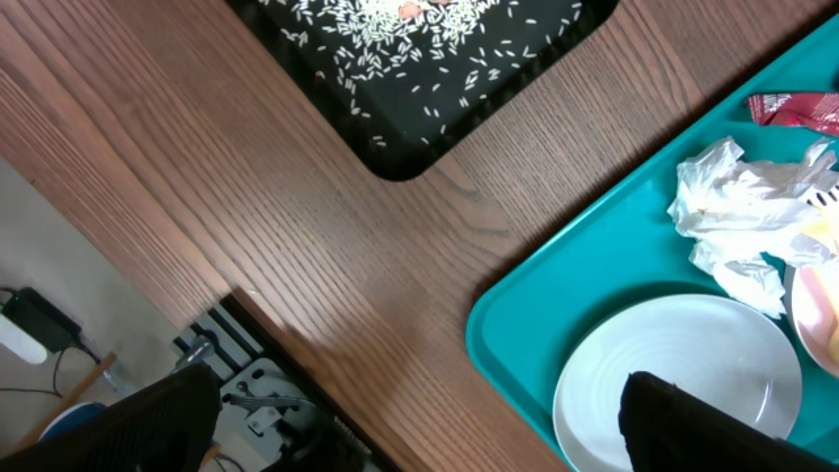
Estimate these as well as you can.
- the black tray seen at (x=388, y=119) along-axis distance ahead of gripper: 9.2 in
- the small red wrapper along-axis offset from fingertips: 8.5 in
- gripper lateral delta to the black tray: left by 0.9 in
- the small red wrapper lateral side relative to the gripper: right
